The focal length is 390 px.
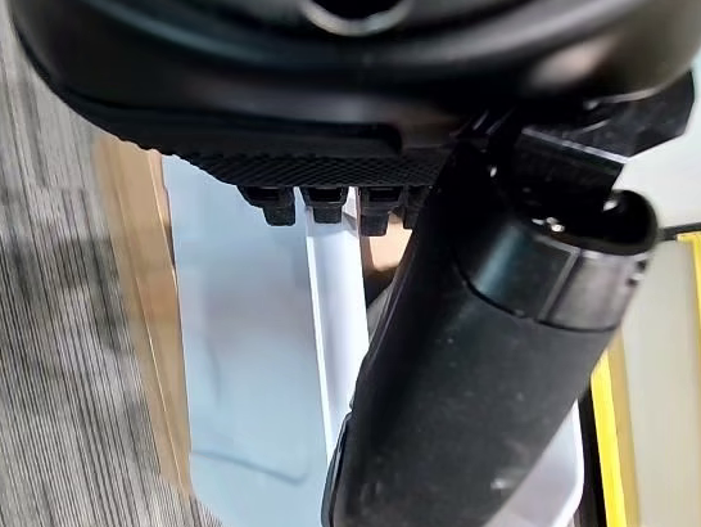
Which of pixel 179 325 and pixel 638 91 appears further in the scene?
pixel 179 325

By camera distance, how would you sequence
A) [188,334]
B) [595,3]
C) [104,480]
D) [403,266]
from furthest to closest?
[104,480], [188,334], [403,266], [595,3]

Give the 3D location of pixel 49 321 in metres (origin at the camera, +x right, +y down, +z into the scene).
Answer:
(-0.371, 0.073, 0.487)

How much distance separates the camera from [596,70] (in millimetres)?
58

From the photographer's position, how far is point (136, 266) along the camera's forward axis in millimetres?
520

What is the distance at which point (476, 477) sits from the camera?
71mm

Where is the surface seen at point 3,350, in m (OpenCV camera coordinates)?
(-0.401, 0.100, 0.455)

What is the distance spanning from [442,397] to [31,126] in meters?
0.615

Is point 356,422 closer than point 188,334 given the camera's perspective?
Yes

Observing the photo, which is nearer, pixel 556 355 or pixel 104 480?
pixel 556 355

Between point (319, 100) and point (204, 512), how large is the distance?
2.339 ft

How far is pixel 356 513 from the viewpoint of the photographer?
82mm

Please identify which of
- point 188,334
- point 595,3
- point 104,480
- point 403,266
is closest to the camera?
point 595,3

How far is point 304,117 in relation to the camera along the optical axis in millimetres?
70

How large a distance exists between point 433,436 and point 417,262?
0.031 meters

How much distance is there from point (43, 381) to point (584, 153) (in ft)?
1.986

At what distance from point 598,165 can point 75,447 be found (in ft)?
2.071

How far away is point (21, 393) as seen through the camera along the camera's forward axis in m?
0.463

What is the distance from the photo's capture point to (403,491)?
7.5 cm

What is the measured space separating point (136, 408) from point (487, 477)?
0.601m

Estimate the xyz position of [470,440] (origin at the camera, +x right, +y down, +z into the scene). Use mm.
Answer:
(21, 31, 68)

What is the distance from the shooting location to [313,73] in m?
0.061

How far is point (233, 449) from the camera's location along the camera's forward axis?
36.6 cm
